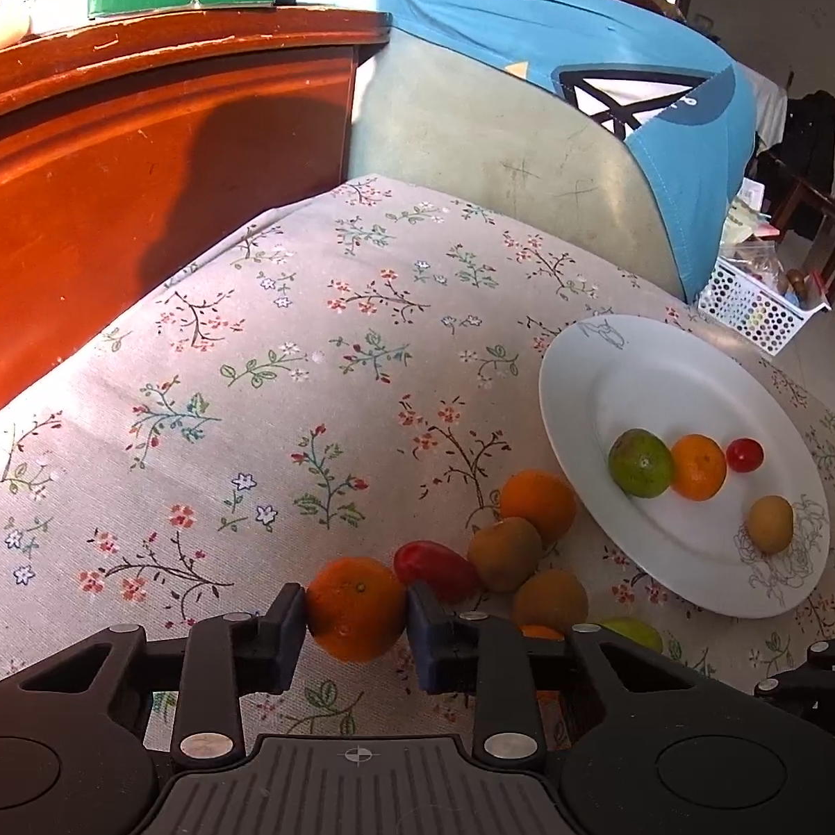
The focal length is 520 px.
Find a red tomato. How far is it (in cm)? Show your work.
Pixel: (449, 574)
Opposite edges: (396, 551), (477, 589)
Span in pixels = sqrt((477 - 396)^2 + (589 - 551)^2) = 89 px
Real span: about 3.3 cm
Distance from the camera = focal length * real span / span in pixels = 520 * 3.3 / 89 = 19.3 cm
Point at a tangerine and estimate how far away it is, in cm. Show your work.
Pixel: (353, 602)
Opposite edges: (356, 557), (356, 661)
Span in pixels = 661 - 557 = 104 px
Real span: about 3.1 cm
Distance from the camera = focal length * real span / span in pixels = 520 * 3.1 / 104 = 15.5 cm
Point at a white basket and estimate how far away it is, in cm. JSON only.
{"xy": [735, 298], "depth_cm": 94.5}
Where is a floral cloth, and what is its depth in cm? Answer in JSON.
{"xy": [326, 389], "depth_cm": 24.8}
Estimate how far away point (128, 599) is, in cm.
17.3
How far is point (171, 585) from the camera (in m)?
0.179
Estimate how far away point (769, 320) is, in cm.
91.6
